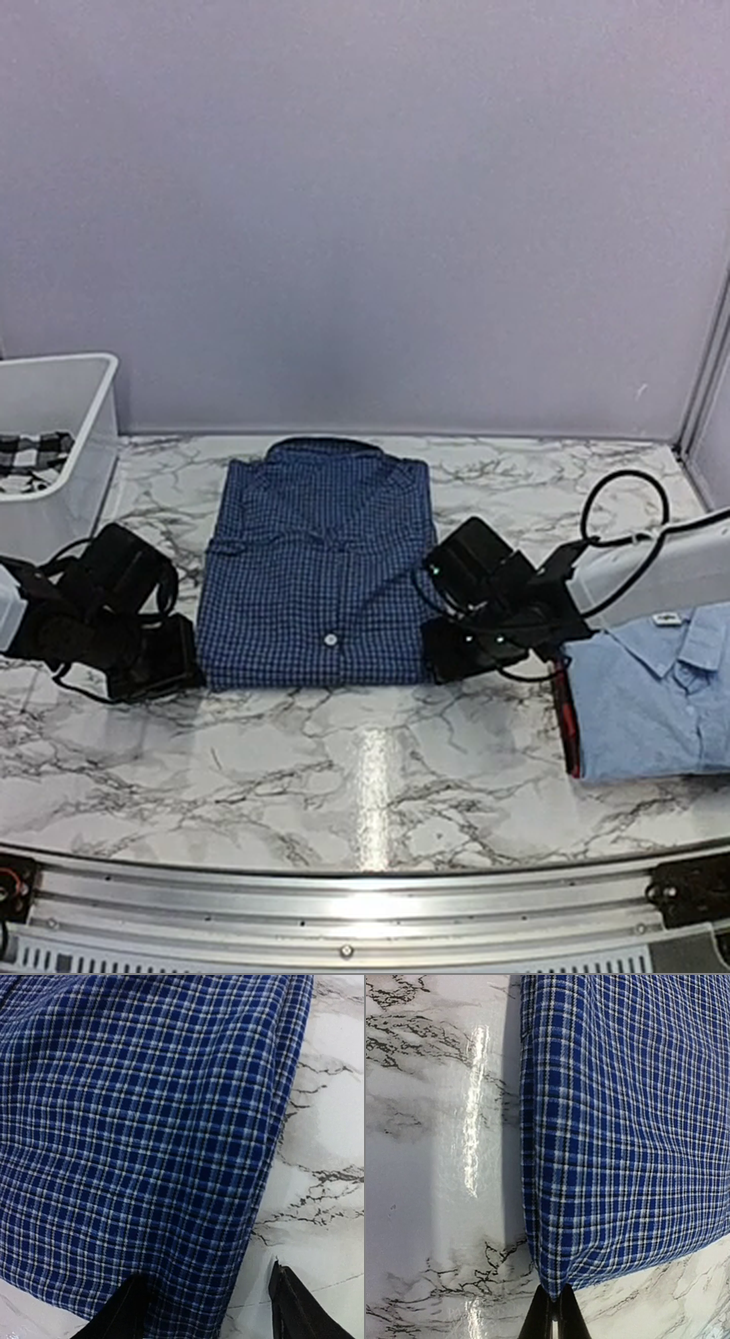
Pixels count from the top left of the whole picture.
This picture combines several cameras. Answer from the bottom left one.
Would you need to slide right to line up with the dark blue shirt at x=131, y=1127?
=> No.
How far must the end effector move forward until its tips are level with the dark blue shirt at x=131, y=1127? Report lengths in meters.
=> Something like 0.033m.
